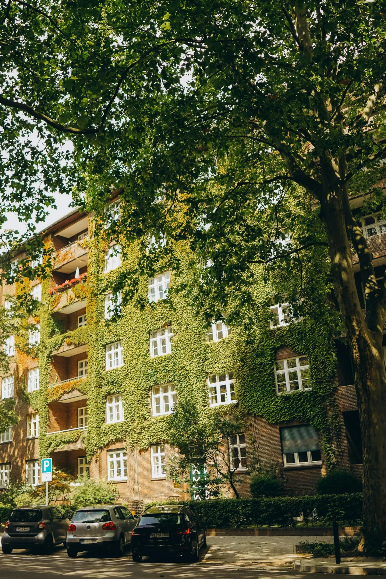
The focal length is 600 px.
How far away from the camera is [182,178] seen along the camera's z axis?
15.1m

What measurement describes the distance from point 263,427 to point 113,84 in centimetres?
1776

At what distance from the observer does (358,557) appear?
44.0ft

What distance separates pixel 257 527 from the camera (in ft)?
71.8

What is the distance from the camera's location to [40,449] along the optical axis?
3744 cm

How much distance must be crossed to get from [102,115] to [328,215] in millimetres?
6048

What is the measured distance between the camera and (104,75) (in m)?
11.8

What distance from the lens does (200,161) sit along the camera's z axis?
1564 centimetres

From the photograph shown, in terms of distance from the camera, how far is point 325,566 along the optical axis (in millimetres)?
12732

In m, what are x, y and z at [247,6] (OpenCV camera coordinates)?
(1.24, -6.46, 13.38)

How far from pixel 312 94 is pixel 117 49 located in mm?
4545

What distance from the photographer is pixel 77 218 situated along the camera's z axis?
130 feet

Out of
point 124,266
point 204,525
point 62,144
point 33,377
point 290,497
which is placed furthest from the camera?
point 33,377

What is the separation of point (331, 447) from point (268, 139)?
47.5 feet

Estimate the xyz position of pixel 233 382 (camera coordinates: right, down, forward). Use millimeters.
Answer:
(1851, 4275, 28221)

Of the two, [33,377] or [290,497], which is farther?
[33,377]

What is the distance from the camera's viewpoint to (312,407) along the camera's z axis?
2548 centimetres

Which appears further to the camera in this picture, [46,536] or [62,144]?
[46,536]

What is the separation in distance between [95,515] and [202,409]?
36.8ft

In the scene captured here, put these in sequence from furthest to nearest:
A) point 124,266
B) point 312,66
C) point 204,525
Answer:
point 124,266
point 204,525
point 312,66

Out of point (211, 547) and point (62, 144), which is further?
point (211, 547)

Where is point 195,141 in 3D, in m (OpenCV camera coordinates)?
(0.05, -3.48, 13.90)

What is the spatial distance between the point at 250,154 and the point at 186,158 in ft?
13.3
